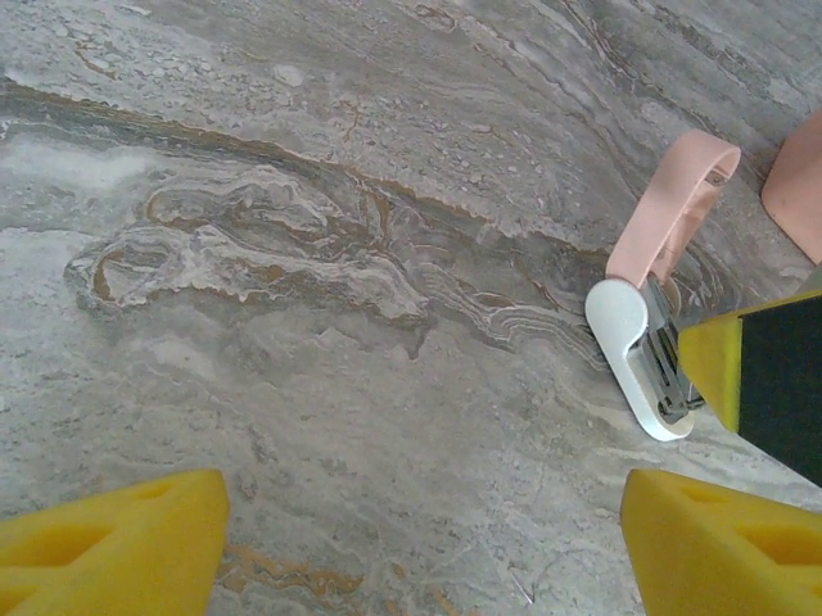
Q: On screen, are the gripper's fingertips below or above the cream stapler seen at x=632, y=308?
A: below
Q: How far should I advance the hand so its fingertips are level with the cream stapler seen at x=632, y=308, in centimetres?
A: 9.7
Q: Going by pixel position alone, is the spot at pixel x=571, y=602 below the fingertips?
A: yep
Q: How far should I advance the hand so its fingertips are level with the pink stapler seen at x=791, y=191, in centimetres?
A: 22.5
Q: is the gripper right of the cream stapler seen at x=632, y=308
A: nope
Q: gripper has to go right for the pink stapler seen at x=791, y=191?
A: yep
